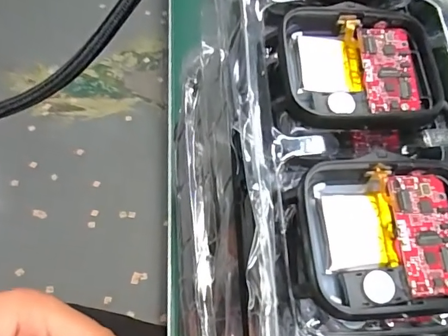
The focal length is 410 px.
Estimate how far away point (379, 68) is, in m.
0.111
